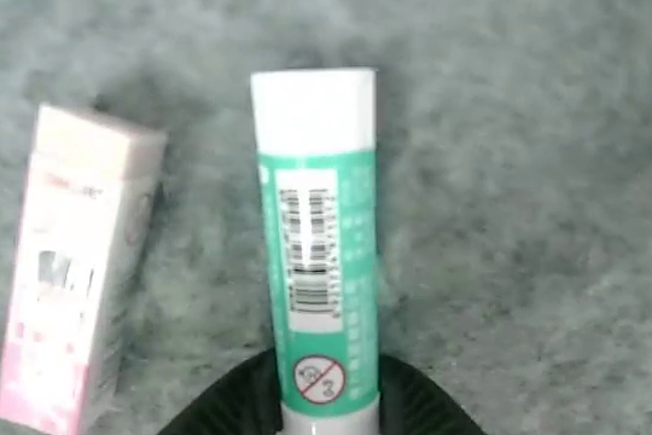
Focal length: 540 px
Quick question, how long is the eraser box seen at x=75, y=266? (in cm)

6.0

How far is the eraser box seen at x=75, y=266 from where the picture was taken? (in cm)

9.4

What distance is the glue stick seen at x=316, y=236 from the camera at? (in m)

0.091

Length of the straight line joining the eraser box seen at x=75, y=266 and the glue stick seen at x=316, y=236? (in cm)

4.2

